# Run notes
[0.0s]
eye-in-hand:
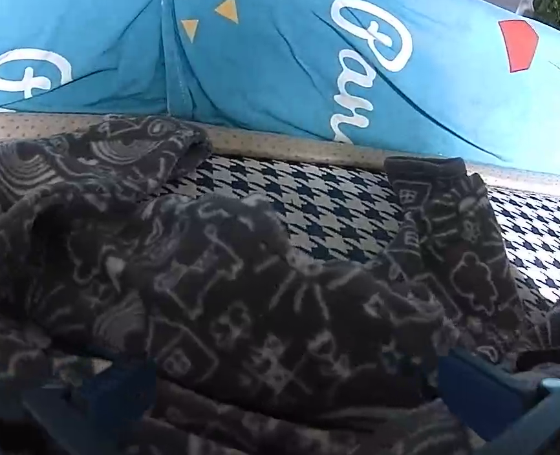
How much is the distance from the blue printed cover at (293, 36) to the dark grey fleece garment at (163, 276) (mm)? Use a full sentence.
The Euclidean distance from the blue printed cover at (293, 36) to the dark grey fleece garment at (163, 276) measures 258 mm.
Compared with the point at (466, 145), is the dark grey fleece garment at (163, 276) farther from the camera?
No
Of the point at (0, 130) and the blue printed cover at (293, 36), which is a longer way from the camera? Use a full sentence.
Out of the point at (0, 130) and the blue printed cover at (293, 36), the one further from the camera is the blue printed cover at (293, 36).
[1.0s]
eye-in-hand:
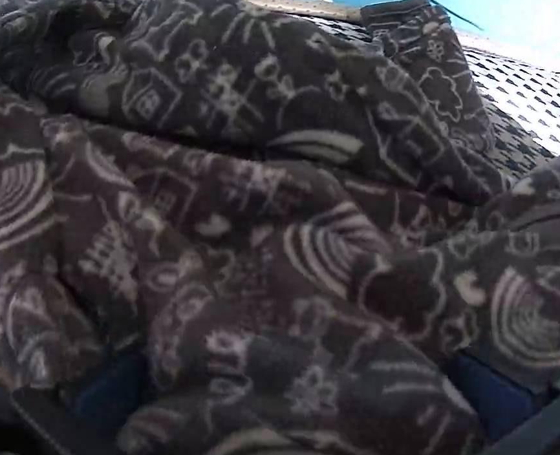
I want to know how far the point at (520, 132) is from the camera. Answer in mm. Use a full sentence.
The depth at the point at (520, 132) is 346 mm.
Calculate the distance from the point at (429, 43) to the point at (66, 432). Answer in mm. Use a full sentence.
The estimated distance from the point at (66, 432) to the point at (429, 43) is 333 mm.
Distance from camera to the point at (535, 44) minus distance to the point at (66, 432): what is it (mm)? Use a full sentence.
The depth of the point at (535, 44) exceeds that of the point at (66, 432) by 426 mm.
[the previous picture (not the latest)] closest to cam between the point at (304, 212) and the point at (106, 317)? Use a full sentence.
Between the point at (304, 212) and the point at (106, 317), the one closer to the camera is the point at (106, 317).
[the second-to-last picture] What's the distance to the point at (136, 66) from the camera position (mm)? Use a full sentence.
Along the camera's viewing axis, the point at (136, 66) is 356 mm out.
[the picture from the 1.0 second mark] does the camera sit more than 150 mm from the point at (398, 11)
Yes
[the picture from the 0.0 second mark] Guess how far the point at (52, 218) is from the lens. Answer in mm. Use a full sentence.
The point at (52, 218) has a depth from the camera of 215 mm.
